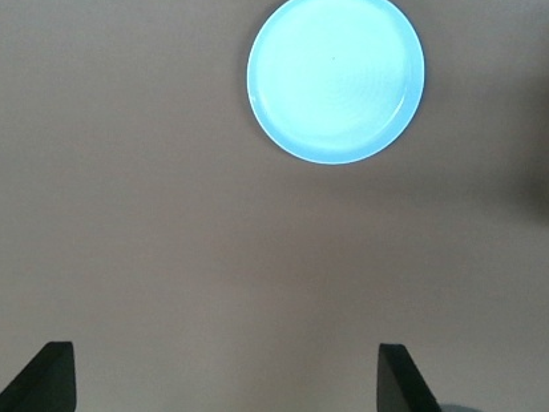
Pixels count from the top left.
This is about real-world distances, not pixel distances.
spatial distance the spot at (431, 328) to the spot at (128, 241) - 15 inches
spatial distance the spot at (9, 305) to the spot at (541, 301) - 26 inches
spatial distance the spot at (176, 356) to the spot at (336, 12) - 18 inches
